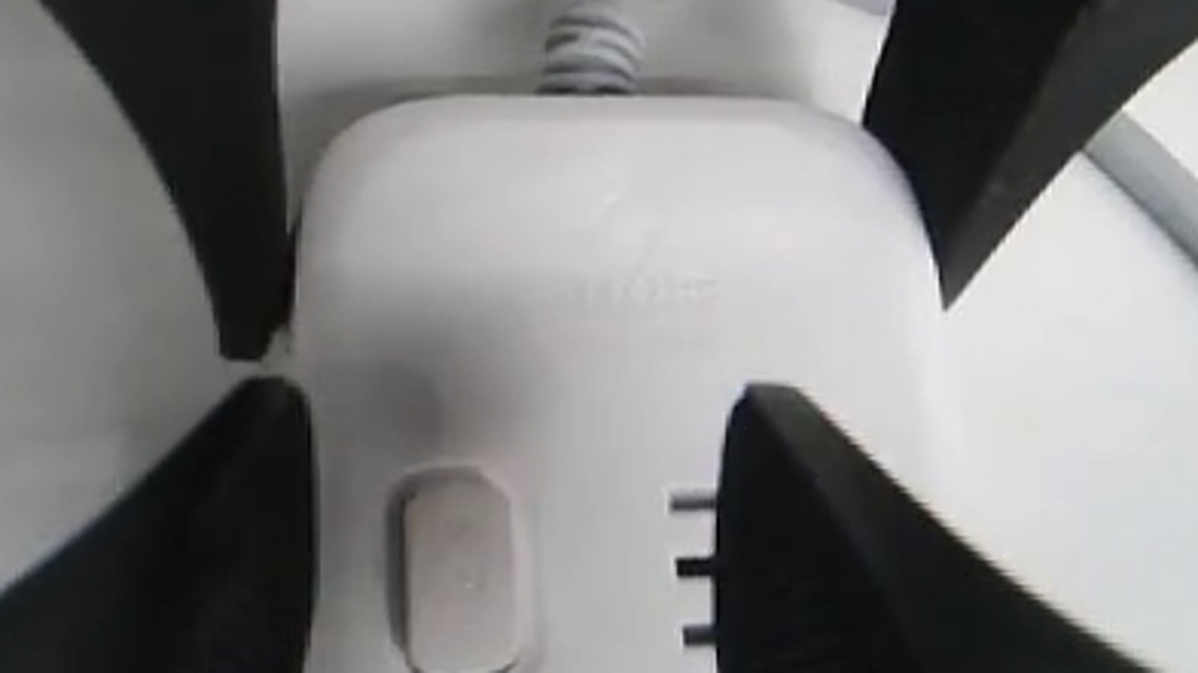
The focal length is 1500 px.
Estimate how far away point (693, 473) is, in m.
0.150
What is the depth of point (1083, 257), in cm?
19.9
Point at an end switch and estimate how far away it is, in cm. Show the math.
Position in the image: (458, 577)
Edge pixels: (396, 579), (520, 572)
Span in pixels = √((520 − 396)² + (579 − 572)²) = 124 px
Real span ≈ 1.2 cm
Distance from the camera = focal length × real span / span in pixels = 1500 × 1.2 / 124 = 14.5 cm
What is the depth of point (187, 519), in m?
0.091
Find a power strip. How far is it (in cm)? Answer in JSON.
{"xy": [599, 242], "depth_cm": 15.7}
